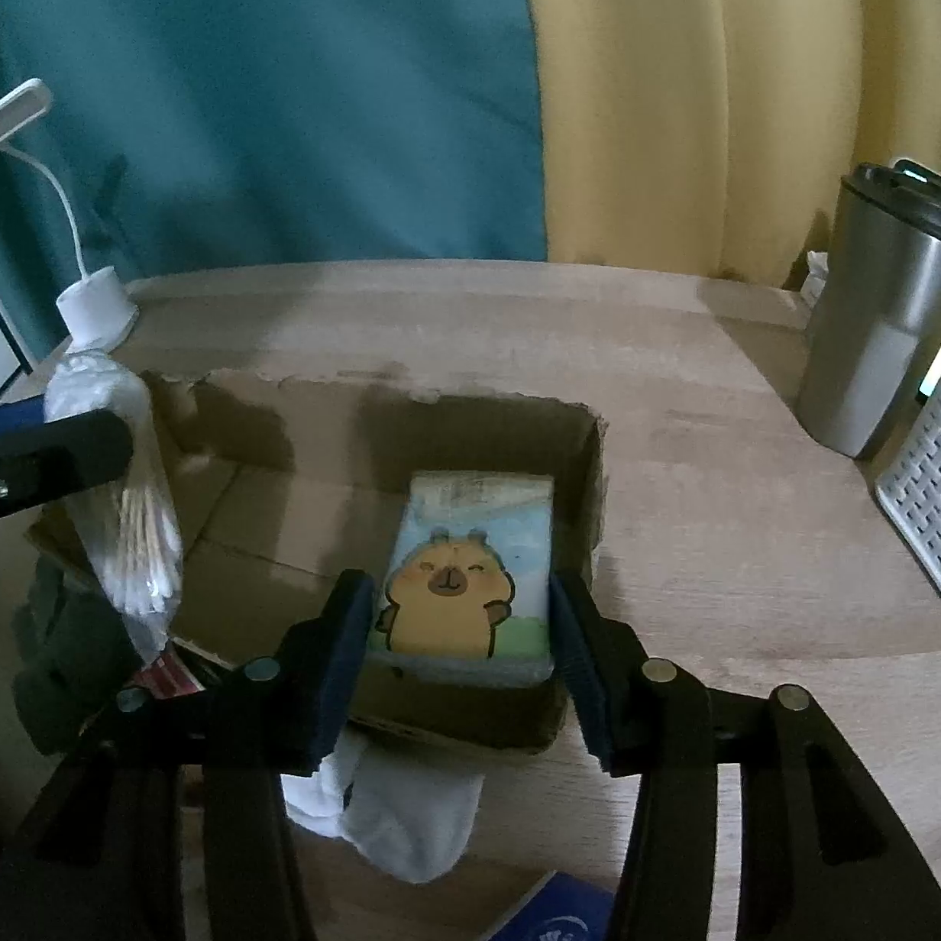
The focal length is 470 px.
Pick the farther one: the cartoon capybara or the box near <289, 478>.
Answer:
the box
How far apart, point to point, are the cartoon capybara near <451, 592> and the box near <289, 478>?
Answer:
approx. 169 millimetres
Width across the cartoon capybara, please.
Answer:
approx. 33 millimetres
